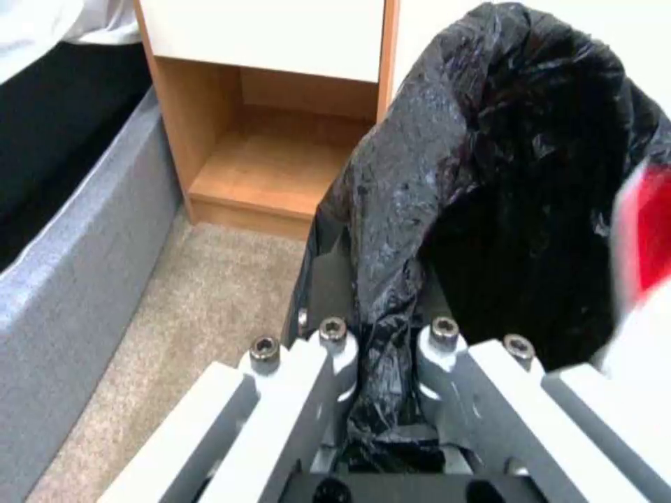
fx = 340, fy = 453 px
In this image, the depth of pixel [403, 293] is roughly ten centimetres.
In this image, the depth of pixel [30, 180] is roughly forty-four centimetres.
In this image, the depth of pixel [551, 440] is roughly six centimetres.
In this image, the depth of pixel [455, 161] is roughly eleven centimetres.
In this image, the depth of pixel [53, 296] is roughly forty-three centimetres.
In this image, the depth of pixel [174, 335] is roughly fifty-eight centimetres.
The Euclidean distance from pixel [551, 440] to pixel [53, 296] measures fifty-five centimetres.
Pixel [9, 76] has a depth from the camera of thirty-seven centimetres.
